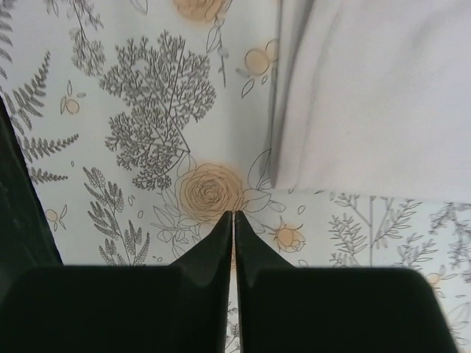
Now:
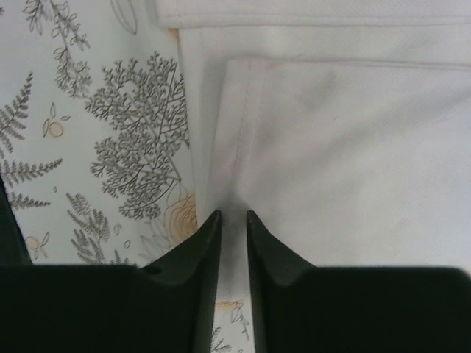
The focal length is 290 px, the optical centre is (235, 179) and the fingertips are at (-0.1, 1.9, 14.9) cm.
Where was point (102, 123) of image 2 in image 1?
[116, 100]
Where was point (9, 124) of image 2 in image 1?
[28, 102]
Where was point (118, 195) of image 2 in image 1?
[132, 167]
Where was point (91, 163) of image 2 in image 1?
[106, 138]
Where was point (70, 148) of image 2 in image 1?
[86, 124]
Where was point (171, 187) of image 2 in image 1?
[181, 158]
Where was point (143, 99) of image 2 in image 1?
[154, 76]
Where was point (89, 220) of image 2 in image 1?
[104, 193]
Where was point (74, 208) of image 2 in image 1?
[90, 181]
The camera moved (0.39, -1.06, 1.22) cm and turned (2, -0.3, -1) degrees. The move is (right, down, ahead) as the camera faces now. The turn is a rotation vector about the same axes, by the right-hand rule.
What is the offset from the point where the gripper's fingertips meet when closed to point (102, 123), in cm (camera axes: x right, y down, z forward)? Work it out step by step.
Same point in image 1: (116, 100)
Lens distortion: small
With the camera's turn undone = (116, 100) rotated by (-2, 0.3, 1) degrees = (120, 109)
Disparity in x = 120 - 102 = 18 px
Pixels from centre = 120 - 235 = -115 px
Depth = (focal length · move right - pixels from centre · move ahead) / disparity = (290 · 0.39 - (-115) · 1.22) / 18 = (113.1 - (-140.3)) / 18 = 253.4 / 18 = 14.1 cm
Right of the camera = (x - centre x) · depth / focal length = (102 - 235) · 14.1 / 290 = -6.5 cm
Down from the camera = (y - centre y) · depth / focal length = (123 - 179) · 14.1 / 290 = -2.7 cm
Offset = (right, down, depth) - fingertips = (-6.5, -2.7, 14.1) - (-0.1, 1.9, 14.9) = (-6.4, -4.6, -0.8) cm
Between the fingers? no
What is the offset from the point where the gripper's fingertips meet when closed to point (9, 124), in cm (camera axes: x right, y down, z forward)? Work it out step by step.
Same point in image 1: (28, 102)
Lens distortion: small
With the camera's turn undone = (28, 102) rotated by (-2, 0.3, 1) degrees = (33, 109)
Disparity in x = 33 - 9 = 24 px
Pixels from centre = 33 - 235 = -202 px
Depth = (focal length · move right - pixels from centre · move ahead) / disparity = (290 · 0.39 - (-202) · 1.22) / 24 = (113.1 - (-246.44)) / 24 = 359.54 / 24 = 15.0 cm
Right of the camera ≈ -11.9 cm
Down from the camera ≈ -2.9 cm
Offset = (right, down, depth) - fingertips = (-11.9, -2.9, 15.0) - (-0.1, 1.9, 14.9) = (-11.8, -4.8, 0.1) cm
Between the fingers? no
